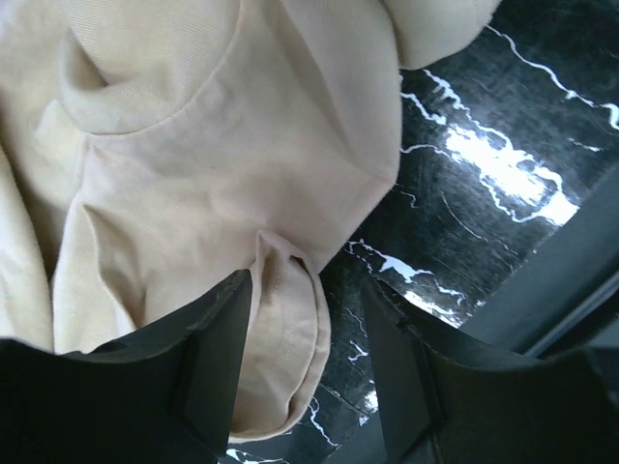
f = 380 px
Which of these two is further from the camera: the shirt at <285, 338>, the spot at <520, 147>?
shirt at <285, 338>
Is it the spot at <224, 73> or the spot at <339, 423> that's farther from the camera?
spot at <339, 423>
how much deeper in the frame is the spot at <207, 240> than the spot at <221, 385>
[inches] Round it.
3
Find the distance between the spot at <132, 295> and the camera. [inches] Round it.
7
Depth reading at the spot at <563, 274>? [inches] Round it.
6
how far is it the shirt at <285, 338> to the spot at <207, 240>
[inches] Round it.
2
